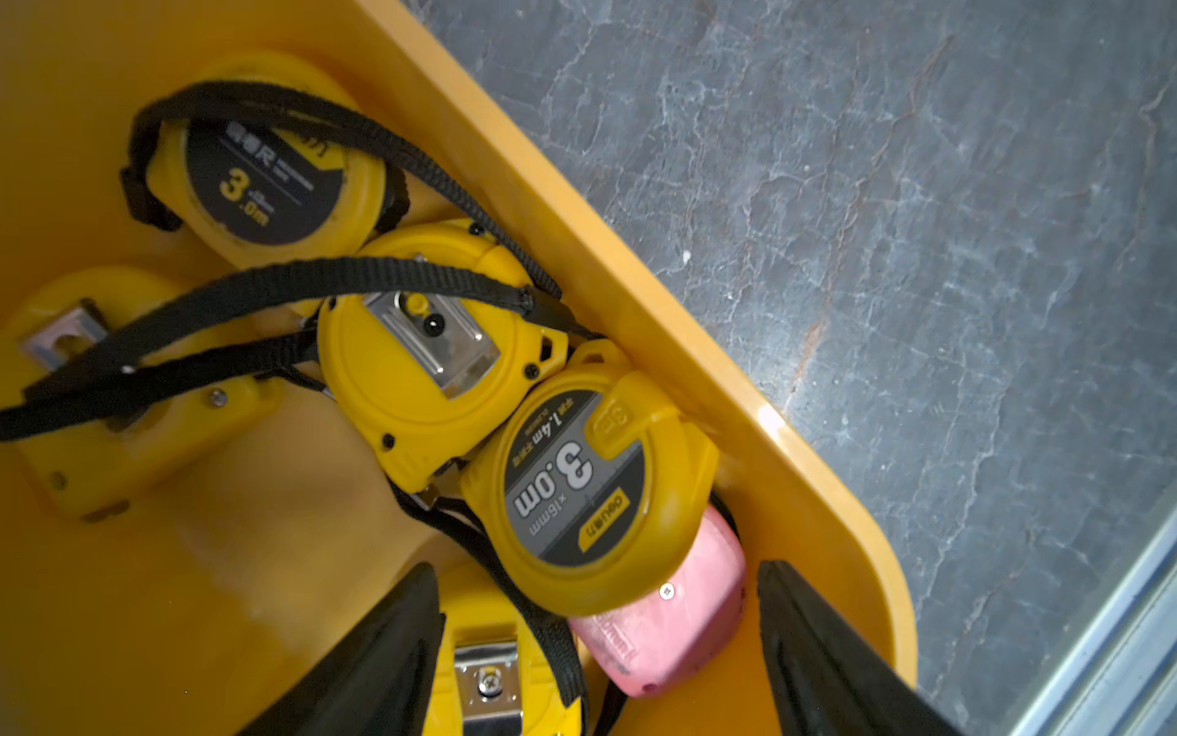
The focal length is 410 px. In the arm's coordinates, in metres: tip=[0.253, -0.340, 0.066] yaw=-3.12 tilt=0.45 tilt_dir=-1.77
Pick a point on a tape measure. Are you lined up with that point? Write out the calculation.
Tape measure: pixel (586, 486)
Going straight down, the gripper lands at: (594, 589)
Gap right in the picture ≈ -0.002 m
Gap up in the picture ≈ 0.021 m
Picture right, in the arm's axes = (cos(yaw), sin(yaw)) = (cos(-3.12), sin(-3.12)) = (-1.000, -0.022)
Picture up, in the arm's axes = (-sin(yaw), cos(yaw)) = (0.022, -1.000)
Move = gap right · picture right + gap up · picture up = -0.002 · (-1.000, -0.022) + 0.021 · (0.022, -1.000) = (0.002, -0.021) m
Goal = tip + move = (0.253, -0.340) + (0.002, -0.021) = (0.255, -0.361) m
Length of the move = √(0.002² + (-0.021)²) = 0.021 m
Lined up (within 0.02 m)? 0.021 ≥ 0.02, so no
